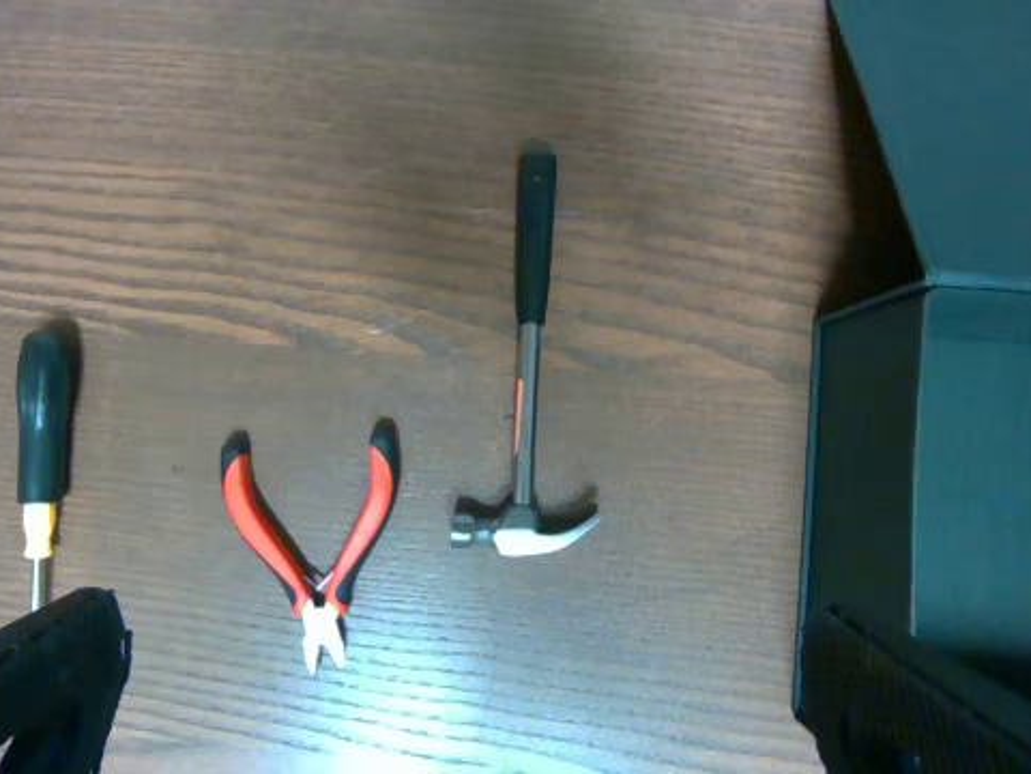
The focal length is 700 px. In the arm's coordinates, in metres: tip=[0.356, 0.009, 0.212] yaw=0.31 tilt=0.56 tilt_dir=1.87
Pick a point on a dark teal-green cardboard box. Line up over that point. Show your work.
Dark teal-green cardboard box: pixel (974, 540)
Spot straight below the gripper: (460, 513)
Offset right in the image ~ 0.233 m
Offset up in the image ~ -0.011 m
Image right, in the arm's axes = (cos(yaw), sin(yaw)) = (cos(0.31), sin(0.31)) = (0.952, 0.305)
Image up, in the arm's axes = (-sin(yaw), cos(yaw)) = (-0.305, 0.952)
Move = offset right * image right + offset up * image up = 0.233 * (0.952, 0.305) + (-0.011) * (-0.305, 0.952) = (0.225, 0.061) m
Target = tip + move = (0.356, 0.009) + (0.225, 0.061) = (0.581, 0.070) m
Length of the move = sqrt(0.225**2 + 0.061**2) = 0.233 m
Lined up before moving (within 0.02 m)? 0.233 >= 0.02, so no
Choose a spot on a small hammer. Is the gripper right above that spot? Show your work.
Small hammer: pixel (527, 534)
Spot straight below the gripper: (460, 513)
Offset right in the image ~ 0.030 m
Offset up in the image ~ -0.009 m
Image right, in the arm's axes = (cos(yaw), sin(yaw)) = (cos(0.31), sin(0.31)) = (0.952, 0.305)
Image up, in the arm's axes = (-sin(yaw), cos(yaw)) = (-0.305, 0.952)
Move = offset right * image right + offset up * image up = 0.030 * (0.952, 0.305) + (-0.009) * (-0.305, 0.952) = (0.031, 0.001) m
Target = tip + move = (0.356, 0.009) + (0.031, 0.001) = (0.387, 0.010) m
Length of the move = sqrt(0.031**2 + 0.001**2) = 0.031 m
Lined up (within 0.02 m)? 0.031 >= 0.02, so no
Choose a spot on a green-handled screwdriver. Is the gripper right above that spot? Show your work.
Green-handled screwdriver: pixel (48, 357)
Spot straight below the gripper: (460, 513)
Offset right in the image ~ -0.181 m
Offset up in the image ~ 0.064 m
Image right, in the arm's axes = (cos(yaw), sin(yaw)) = (cos(0.31), sin(0.31)) = (0.952, 0.305)
Image up, in the arm's axes = (-sin(yaw), cos(yaw)) = (-0.305, 0.952)
Move = offset right * image right + offset up * image up = -0.181 * (0.952, 0.305) + 0.064 * (-0.305, 0.952) = (-0.192, 0.006) m
Target = tip + move = (0.356, 0.009) + (-0.192, 0.006) = (0.164, 0.015) m
Length of the move = sqrt((-0.192)**2 + 0.006**2) = 0.192 m
Lined up (within 0.02 m)? 0.192 >= 0.02, so no
